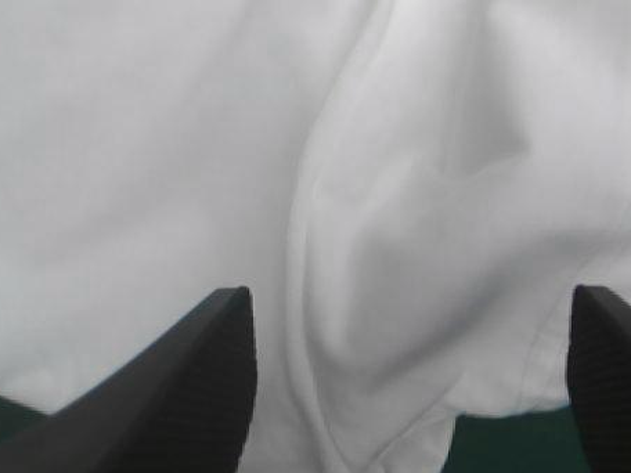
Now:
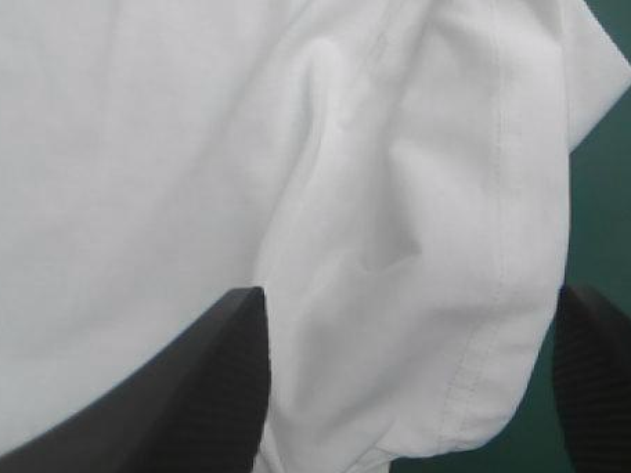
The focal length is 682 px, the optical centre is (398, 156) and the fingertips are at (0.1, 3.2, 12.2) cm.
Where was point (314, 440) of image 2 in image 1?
[365, 389]
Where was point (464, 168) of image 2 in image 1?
[591, 38]
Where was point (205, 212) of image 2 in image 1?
[242, 91]
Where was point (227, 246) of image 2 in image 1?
[268, 138]
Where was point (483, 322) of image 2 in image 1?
[597, 254]
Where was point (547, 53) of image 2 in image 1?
out of view
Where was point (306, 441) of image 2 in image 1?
[355, 390]
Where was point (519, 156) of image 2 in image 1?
out of view
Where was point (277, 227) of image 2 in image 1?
[331, 115]
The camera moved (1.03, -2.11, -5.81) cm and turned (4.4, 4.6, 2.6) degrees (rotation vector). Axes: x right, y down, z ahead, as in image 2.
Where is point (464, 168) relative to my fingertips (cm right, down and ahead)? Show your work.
Match in image 1: (591, 38)
Lens distortion: small
Corrected for the turn = (591, 38) rotated by (-4.4, -4.6, -2.6) degrees = (527, 86)
Parallax in y = 86 - 168 = -82 px
Pixels from centre = 86 - 156 = -70 px
Depth = (focal length · move down - pixels from centre · move ahead) / parallax = (682 · (-2.11) - (-70) · (-5.81)) / (-82) = (-1439.02 - 406.7) / (-82) = -1845.72 / (-82) = 22.5 cm
Right of the camera = (x - centre x) · depth / focal length = (464 - 398) · 22.5 / 682 = 2.2 cm
Down from the camera = (y - centre y) · depth / focal length = (168 - 156) · 22.5 / 682 = 0.4 cm
From the fingertips = (right, down, depth) - fingertips = (2.2, 0.4, 22.5) - (0.1, 3.2, 12.2) = (2.1, -2.8, 10.3) cm
Between the fingers? no
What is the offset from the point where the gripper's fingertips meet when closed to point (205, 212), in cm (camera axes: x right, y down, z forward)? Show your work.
Match in image 1: (242, 91)
Lens distortion: small
Corrected for the turn = (242, 91) rotated by (-4.4, -4.6, -2.6) degrees = (182, 151)
Parallax in y = 151 - 212 = -61 px
Pixels from centre = 151 - 156 = -5 px
Depth = (focal length · move down - pixels from centre · move ahead) / parallax = (682 · (-2.11) - (-5) · (-5.81)) / (-61) = (-1439.02 - 29.05) / (-61) = -1468.07 / (-61) = 24.1 cm
Right of the camera = (x - centre x) · depth / focal length = (205 - 398) · 24.1 / 682 = -6.8 cm
Down from the camera = (y - centre y) · depth / focal length = (212 - 156) · 24.1 / 682 = 2.0 cm
From the fingertips = (right, down, depth) - fingertips = (-6.8, 2.0, 24.1) - (0.1, 3.2, 12.2) = (-6.9, -1.2, 11.9) cm
Between the fingers? no
